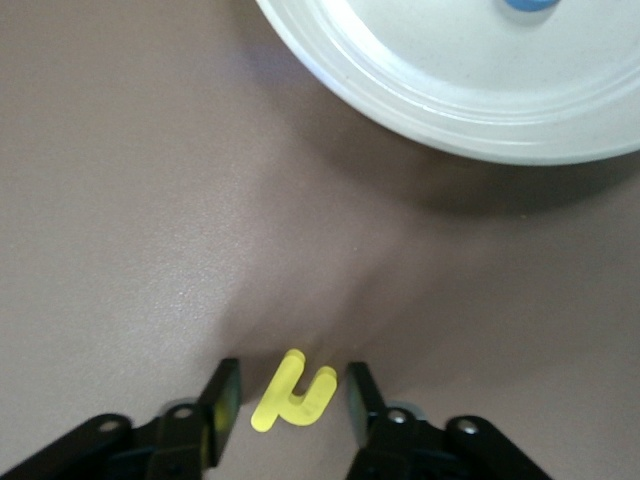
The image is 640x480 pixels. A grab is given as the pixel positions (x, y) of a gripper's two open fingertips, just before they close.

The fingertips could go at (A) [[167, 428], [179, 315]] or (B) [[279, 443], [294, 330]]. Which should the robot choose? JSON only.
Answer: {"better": "B", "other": "misses"}

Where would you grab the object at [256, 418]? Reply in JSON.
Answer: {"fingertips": [[245, 369], [346, 421]]}

